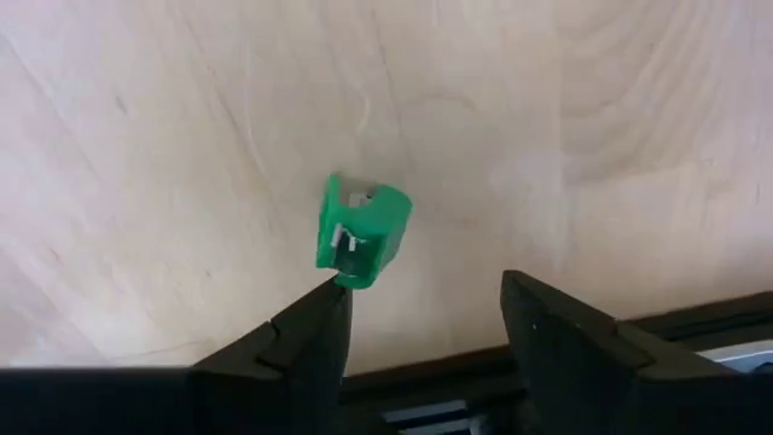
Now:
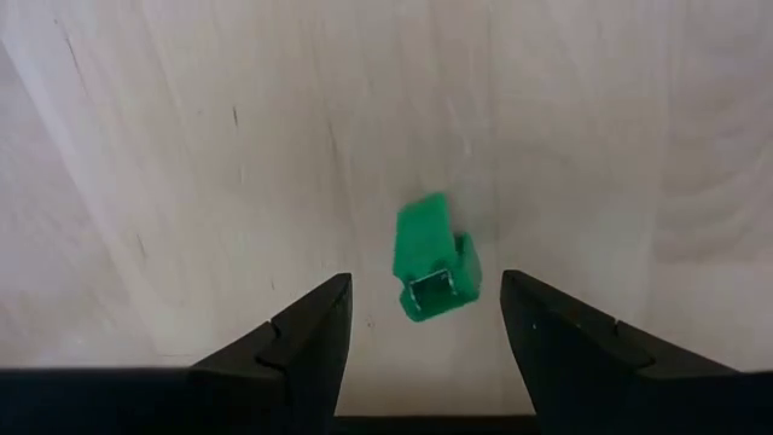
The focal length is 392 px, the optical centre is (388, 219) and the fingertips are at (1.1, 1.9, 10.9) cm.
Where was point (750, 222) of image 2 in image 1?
[644, 136]
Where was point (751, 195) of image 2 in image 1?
[641, 110]
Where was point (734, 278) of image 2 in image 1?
[640, 190]
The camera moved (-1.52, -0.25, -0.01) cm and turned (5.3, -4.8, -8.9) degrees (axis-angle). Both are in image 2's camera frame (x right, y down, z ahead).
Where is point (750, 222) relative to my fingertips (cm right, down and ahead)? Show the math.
Match in image 1: (644, 136)
Lens distortion: small
With the camera's turn undone = (644, 136) rotated by (-5.3, 4.8, 8.9) degrees = (698, 214)
Parallax in x = 698 - 750 = -52 px
Pixels from centre = 698 - 388 = 310 px
Depth = (focal length × move right - pixels from centre × move ahead) / parallax = (392 × (-1.52) - 310 × (-0.01)) / (-52) = (-595.84 - (-3.1)) / (-52) = -592.74 / (-52) = 11.4 cm
Right of the camera ≈ 10.7 cm
Down from the camera ≈ 0.1 cm
Offset = (right, down, depth) - fingertips = (10.7, 0.1, 11.4) - (1.1, 1.9, 10.9) = (9.6, -1.8, 0.5) cm
Between the fingers? no
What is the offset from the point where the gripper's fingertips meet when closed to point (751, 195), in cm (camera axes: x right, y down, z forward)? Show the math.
Match in image 1: (641, 110)
Lens distortion: small
With the camera's turn undone = (641, 110) rotated by (-5.3, 4.8, 8.9) degrees = (697, 187)
Parallax in x = 697 - 751 = -54 px
Pixels from centre = 697 - 388 = 309 px
Depth = (focal length × move right - pixels from centre × move ahead) / parallax = (392 × (-1.52) - 309 × (-0.01)) / (-54) = (-595.84 - (-3.09)) / (-54) = -592.75 / (-54) = 11.0 cm
Right of the camera = (x - centre x) × depth / focal length = (751 - 388) × 11.0 / 392 = 10.2 cm
Down from the camera = (y - centre y) × depth / focal length = (195 - 219) × 11.0 / 392 = -0.7 cm
Offset = (right, down, depth) - fingertips = (10.2, -0.7, 11.0) - (1.1, 1.9, 10.9) = (9.1, -2.6, 0.1) cm
Between the fingers? no
